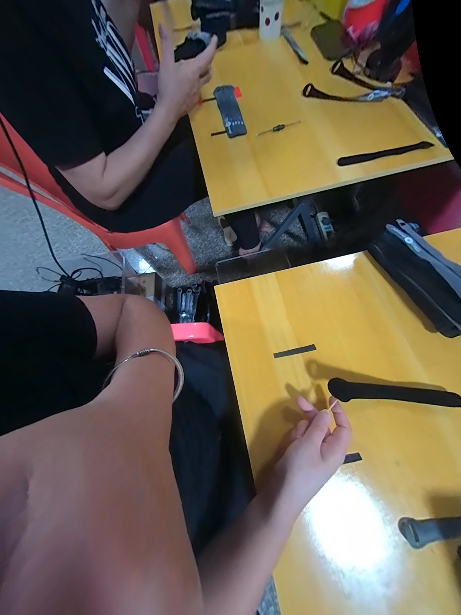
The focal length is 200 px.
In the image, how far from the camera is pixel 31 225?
1444mm

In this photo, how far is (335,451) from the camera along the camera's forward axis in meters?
0.241

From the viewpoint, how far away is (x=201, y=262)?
1.014 meters

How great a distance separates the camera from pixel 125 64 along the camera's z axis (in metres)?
0.471

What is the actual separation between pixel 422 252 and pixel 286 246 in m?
0.779

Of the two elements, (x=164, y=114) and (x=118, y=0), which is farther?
(x=118, y=0)

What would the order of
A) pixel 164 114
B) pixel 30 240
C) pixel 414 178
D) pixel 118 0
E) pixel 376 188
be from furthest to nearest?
pixel 30 240 → pixel 376 188 → pixel 414 178 → pixel 118 0 → pixel 164 114

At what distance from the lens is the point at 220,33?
0.894 meters

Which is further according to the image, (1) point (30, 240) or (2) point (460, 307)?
(1) point (30, 240)

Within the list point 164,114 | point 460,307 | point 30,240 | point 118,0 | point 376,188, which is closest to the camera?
point 460,307

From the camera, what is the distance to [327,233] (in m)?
1.047

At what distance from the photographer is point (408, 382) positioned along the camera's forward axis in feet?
1.016

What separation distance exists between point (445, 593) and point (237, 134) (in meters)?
0.866

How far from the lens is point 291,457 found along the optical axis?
24.2 cm

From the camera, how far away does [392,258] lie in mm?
358

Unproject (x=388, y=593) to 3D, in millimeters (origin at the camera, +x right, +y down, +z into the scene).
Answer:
(214, 387, 264)

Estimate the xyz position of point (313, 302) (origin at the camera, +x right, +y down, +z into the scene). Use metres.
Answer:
(0.158, -0.009, 0.370)

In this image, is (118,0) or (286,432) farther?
(118,0)

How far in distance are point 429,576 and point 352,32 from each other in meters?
1.344

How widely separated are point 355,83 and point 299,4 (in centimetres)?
88.8

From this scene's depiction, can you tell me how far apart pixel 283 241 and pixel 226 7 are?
3.343 ft

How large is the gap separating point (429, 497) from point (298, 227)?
1.093m

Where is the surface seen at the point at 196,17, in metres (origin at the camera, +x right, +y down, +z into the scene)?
(-0.154, -1.304, 0.876)
